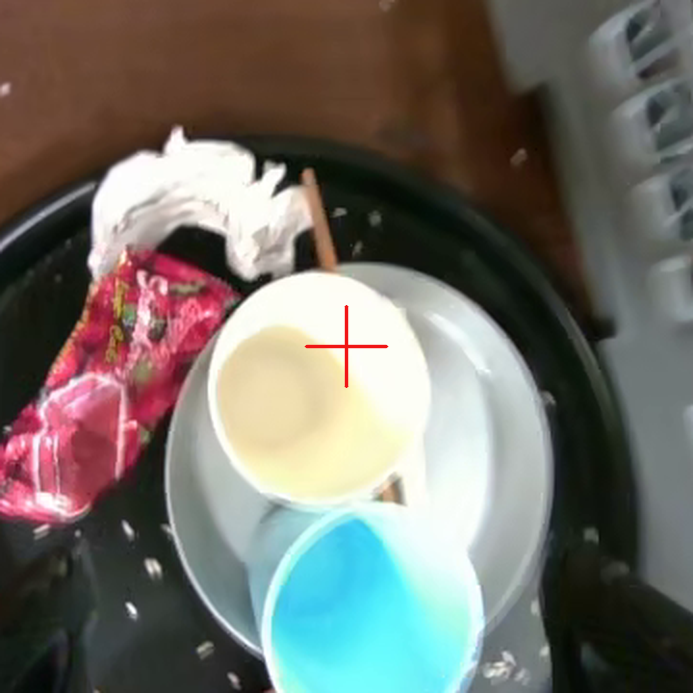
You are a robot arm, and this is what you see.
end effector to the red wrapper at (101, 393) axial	0.155 m
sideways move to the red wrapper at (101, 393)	0.093 m to the left
